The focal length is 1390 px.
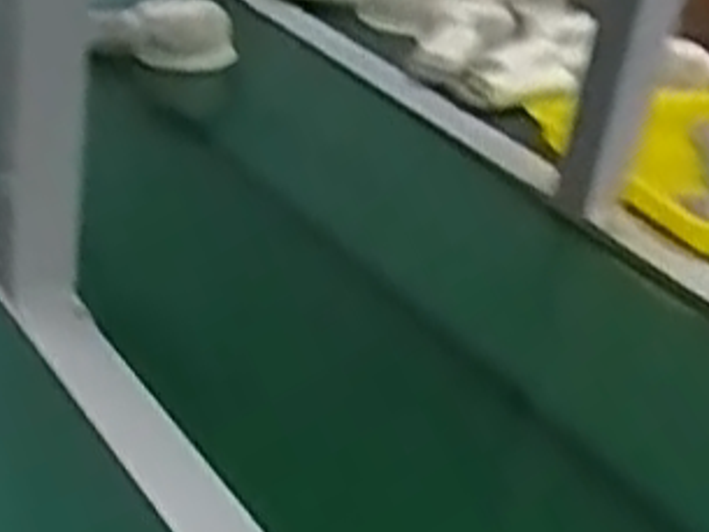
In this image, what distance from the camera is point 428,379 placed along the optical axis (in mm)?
1070

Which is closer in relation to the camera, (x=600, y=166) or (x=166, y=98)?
(x=600, y=166)

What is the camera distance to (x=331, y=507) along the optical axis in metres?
1.097

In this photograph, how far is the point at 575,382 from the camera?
106.1cm

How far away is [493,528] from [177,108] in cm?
47.1

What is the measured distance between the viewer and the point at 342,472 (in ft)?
3.567

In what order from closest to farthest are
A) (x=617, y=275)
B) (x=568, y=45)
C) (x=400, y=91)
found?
(x=617, y=275), (x=400, y=91), (x=568, y=45)

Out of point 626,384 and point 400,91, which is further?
point 400,91

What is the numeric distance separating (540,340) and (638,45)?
0.224 m

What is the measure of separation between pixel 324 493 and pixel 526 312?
0.213 metres

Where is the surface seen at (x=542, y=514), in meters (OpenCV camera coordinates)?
(0.143, 0.191, 1.071)

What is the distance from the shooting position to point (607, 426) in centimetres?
106.1

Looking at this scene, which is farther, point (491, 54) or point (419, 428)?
point (491, 54)

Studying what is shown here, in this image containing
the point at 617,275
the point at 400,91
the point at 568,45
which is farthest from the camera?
the point at 568,45

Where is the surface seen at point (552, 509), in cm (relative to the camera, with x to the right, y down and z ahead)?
(15.0, 18.7, 107.0)

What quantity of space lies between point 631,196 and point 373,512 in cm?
31.5

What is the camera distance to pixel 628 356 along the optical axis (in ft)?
3.423

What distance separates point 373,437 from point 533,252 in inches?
7.54

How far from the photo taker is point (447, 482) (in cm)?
109.5

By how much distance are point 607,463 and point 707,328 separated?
0.130m

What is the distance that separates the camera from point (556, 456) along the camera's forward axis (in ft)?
3.530

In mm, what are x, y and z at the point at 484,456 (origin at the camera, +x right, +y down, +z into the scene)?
(100, 148, 1086)

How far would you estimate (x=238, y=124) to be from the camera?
124.7cm
